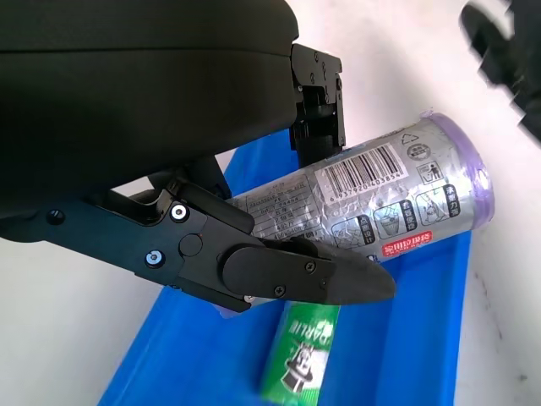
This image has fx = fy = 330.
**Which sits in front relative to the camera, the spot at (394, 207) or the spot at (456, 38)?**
The spot at (394, 207).

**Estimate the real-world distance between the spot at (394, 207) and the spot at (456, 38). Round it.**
About 38 cm.

